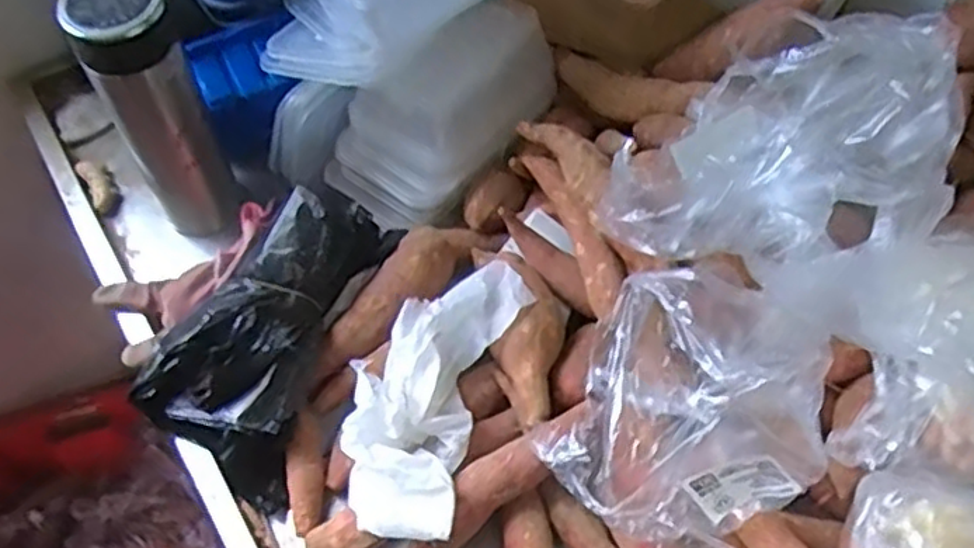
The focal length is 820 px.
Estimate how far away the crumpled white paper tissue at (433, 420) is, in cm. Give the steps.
Endpoints: (493, 260), (394, 538)
True size ≈ 20.8 cm
Size in the image = √((493 - 394)² + (538 - 260)²) = 295 px
Distance from the camera = focal length × true size / size in the image = 820 × 20.8 / 295 = 57.8 cm
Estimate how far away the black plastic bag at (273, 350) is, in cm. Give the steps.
Endpoints: (358, 205), (236, 493)
True size ≈ 23.4 cm
Size in the image = √((358 - 236)² + (493 - 205)²) = 313 px
Distance from the camera = focal length × true size / size in the image = 820 × 23.4 / 313 = 61.3 cm
